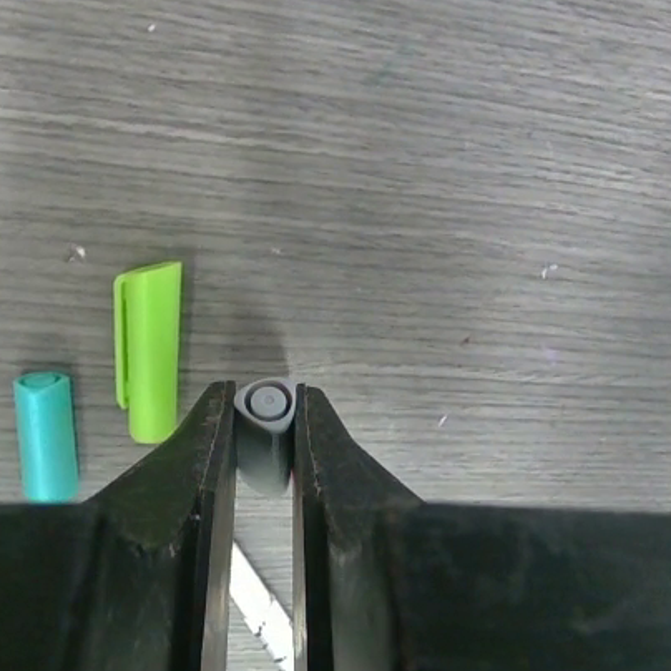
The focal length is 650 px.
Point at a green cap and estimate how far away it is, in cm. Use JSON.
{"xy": [146, 294], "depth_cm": 14.0}
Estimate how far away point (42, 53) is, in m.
0.132
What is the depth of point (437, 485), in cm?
18.1
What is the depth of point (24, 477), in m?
0.152
